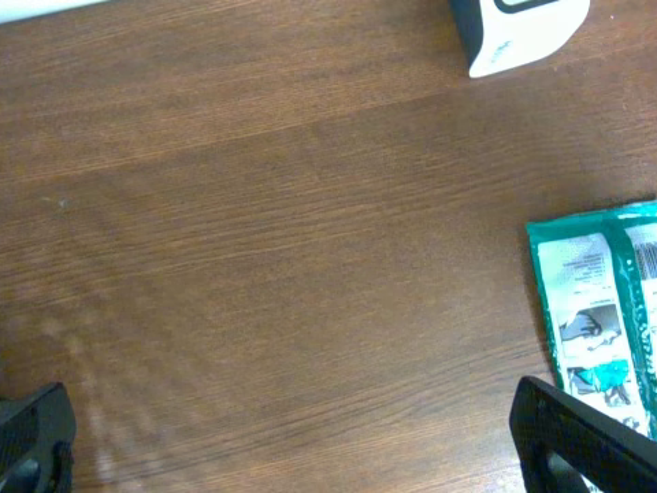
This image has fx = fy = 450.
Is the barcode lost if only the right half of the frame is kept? no
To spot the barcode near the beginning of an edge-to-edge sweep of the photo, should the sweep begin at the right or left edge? right
